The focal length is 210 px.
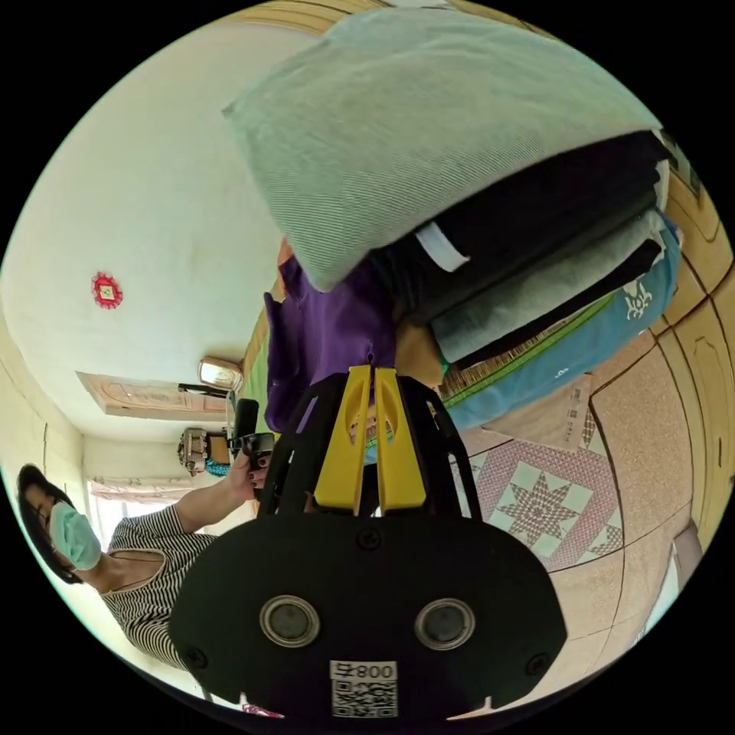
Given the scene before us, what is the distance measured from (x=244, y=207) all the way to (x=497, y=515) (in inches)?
70.24

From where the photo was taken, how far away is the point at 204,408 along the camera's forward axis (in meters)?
2.243

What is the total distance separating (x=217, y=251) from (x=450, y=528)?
1.230 meters

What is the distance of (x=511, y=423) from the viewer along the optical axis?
0.765 m

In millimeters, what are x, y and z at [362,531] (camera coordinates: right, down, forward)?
(-2, 40, 46)

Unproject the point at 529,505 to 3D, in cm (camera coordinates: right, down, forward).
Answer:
(68.6, 57.6, 66.7)

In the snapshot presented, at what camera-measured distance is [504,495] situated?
76.2cm

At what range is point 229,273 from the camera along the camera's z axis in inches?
35.99

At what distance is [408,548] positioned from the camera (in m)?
0.042

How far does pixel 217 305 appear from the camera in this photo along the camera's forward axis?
1.052m

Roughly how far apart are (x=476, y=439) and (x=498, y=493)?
0.926 feet

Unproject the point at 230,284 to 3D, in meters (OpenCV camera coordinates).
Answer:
(-0.770, -0.482, 0.973)

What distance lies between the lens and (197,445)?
2.310m

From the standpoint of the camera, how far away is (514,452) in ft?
2.502

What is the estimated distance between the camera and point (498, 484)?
0.794 metres
